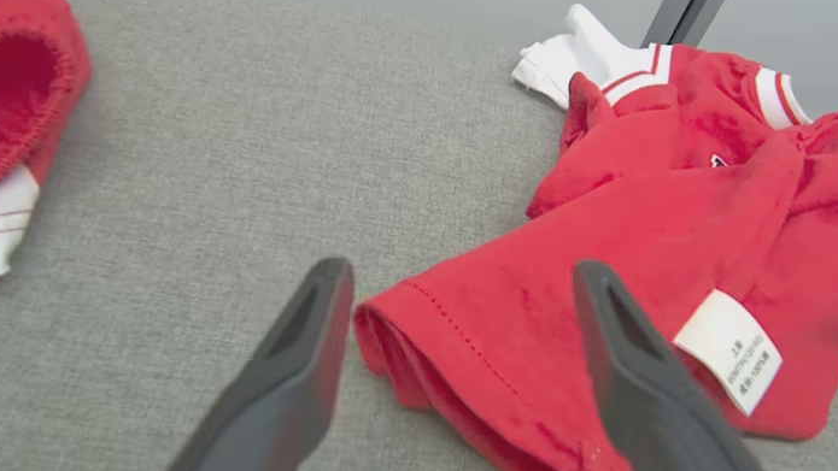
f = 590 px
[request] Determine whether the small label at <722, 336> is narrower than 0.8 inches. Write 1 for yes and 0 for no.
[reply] 0
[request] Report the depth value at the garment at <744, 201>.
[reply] Somewhere near 8.5 inches.
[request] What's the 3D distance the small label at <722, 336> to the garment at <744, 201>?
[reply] 2.3 inches or so.
